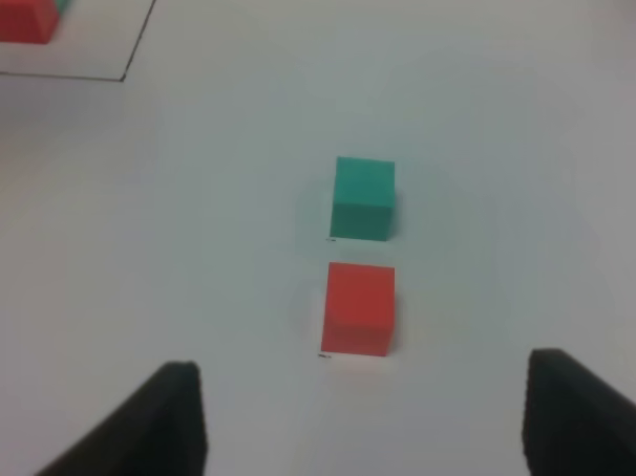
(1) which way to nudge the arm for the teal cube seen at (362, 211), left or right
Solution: right
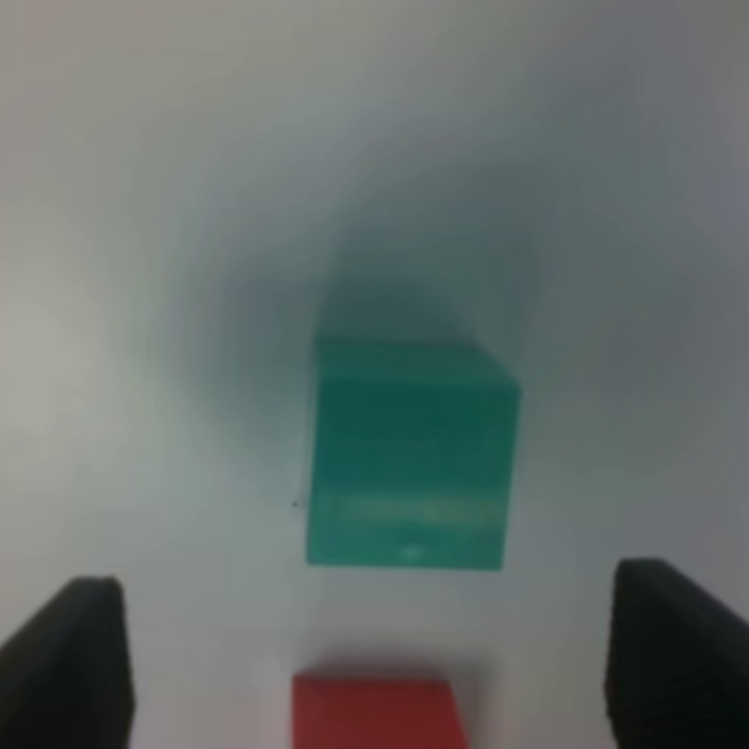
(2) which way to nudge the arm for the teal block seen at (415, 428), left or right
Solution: right
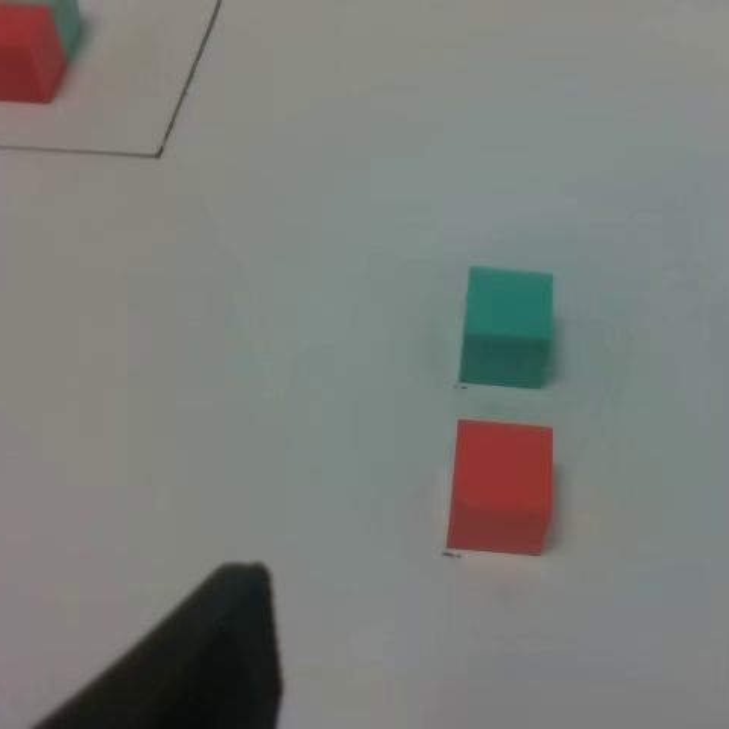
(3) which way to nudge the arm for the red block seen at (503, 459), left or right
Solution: right
